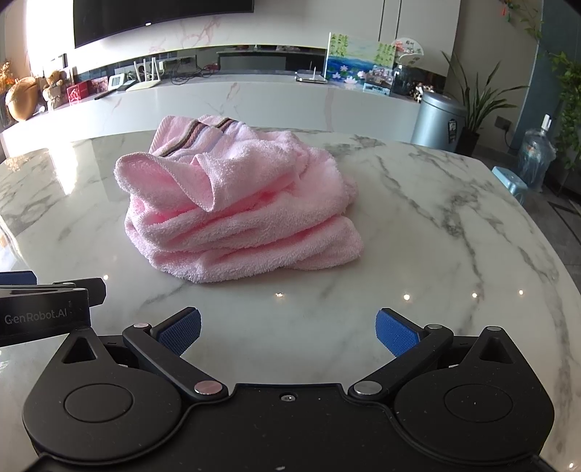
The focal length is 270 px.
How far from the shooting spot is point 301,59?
1303 mm

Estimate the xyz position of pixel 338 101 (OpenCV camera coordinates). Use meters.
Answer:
(0.244, -0.732, 1.221)

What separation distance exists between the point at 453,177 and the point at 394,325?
0.347m

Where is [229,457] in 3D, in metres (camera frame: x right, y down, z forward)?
(-0.011, 0.038, 0.037)

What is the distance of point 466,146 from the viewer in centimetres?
132.5

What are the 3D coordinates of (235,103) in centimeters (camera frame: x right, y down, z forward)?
(-27.8, -72.6, 122.7)

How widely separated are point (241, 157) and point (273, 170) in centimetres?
2.7

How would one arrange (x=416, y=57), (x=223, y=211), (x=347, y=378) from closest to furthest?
(x=347, y=378) < (x=223, y=211) < (x=416, y=57)

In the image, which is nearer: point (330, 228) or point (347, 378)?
point (347, 378)

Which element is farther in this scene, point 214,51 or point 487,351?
point 214,51

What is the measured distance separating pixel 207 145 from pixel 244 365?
0.222 metres

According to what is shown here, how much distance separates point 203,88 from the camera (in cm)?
116.1

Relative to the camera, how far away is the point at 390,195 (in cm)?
29.2

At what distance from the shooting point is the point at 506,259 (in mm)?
231

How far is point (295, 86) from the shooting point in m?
1.173

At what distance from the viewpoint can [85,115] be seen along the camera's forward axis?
1157mm

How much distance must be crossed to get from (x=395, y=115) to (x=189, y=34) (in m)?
1.249

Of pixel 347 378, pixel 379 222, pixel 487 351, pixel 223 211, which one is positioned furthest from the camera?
pixel 379 222

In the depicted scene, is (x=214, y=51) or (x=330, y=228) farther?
(x=214, y=51)

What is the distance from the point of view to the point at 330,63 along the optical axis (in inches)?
48.86

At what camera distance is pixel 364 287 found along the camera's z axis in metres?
0.197

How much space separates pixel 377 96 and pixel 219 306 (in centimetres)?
138.1

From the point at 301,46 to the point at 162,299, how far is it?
1.544 meters
